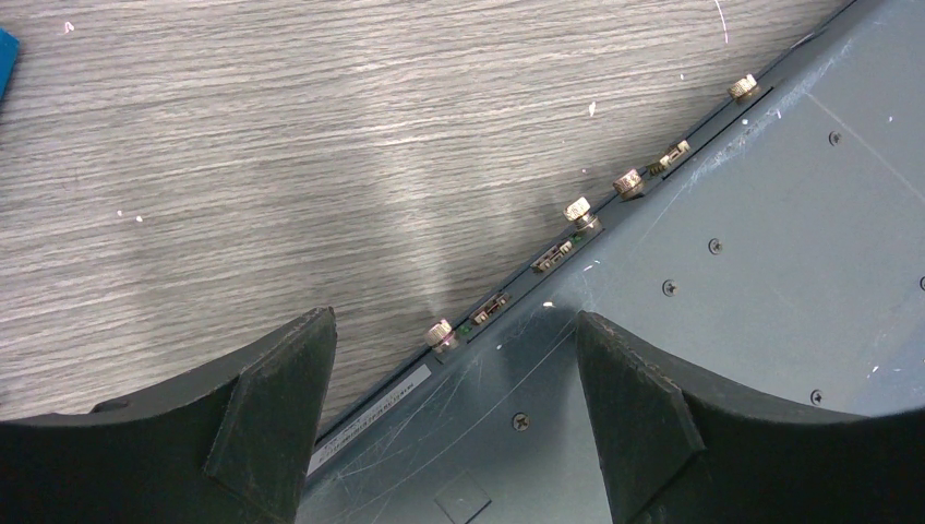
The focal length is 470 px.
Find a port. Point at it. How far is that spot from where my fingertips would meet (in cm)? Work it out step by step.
Where the fingertips would meet: at (455, 322), depth ≈ 14.9 cm
Port: at (556, 251), depth ≈ 17.4 cm
Ahead = object depth − fingertip depth = 17.4 − 14.9 = 2.5 cm
Right of the fingertips ≈ 3.7 cm
Down from the fingertips ≈ -2.3 cm
Straight-line distance = √(ahead² + right² + down²) = √(2.5² + 3.7² + (-2.3)²) = 5.0 cm
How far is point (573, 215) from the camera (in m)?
0.17
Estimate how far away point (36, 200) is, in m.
0.16
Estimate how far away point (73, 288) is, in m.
0.16
